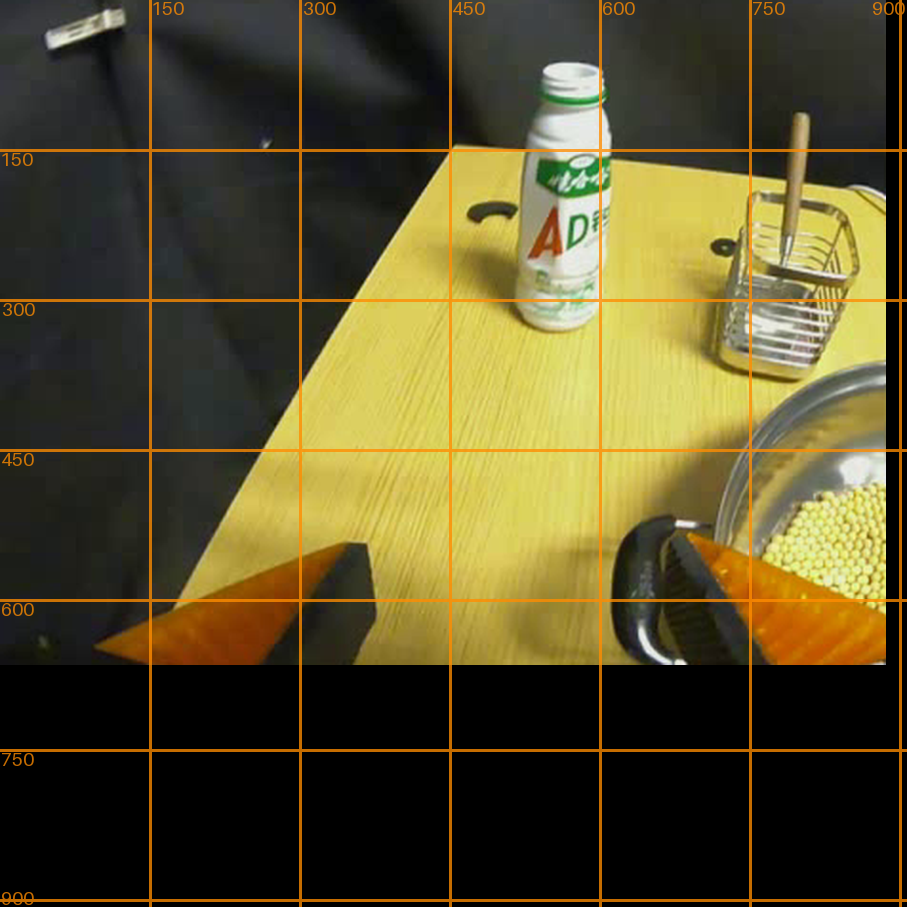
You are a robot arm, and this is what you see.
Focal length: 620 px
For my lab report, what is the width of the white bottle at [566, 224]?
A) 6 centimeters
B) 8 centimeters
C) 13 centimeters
A)
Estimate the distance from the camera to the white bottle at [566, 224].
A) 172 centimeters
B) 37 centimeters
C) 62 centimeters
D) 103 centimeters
B)
